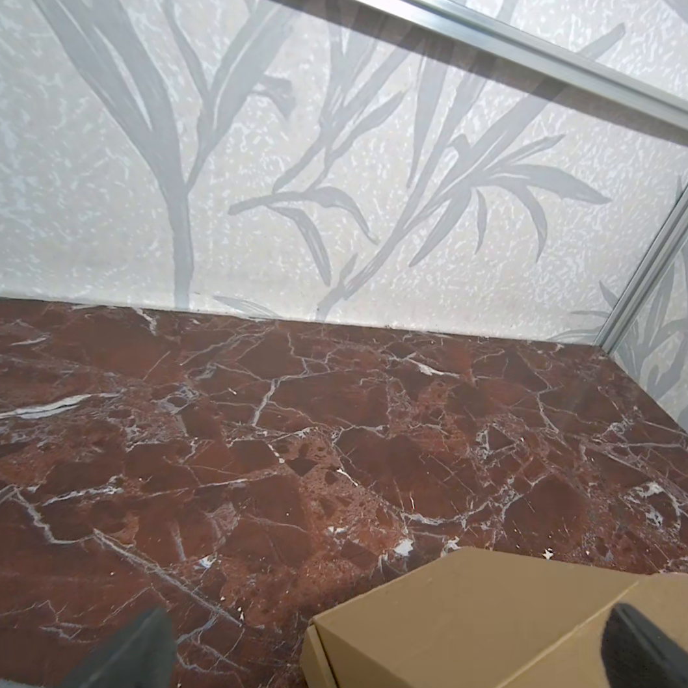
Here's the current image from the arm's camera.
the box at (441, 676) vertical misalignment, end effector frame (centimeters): down: 11.2
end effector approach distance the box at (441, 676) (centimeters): 5.9
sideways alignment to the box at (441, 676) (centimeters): right: 2.5
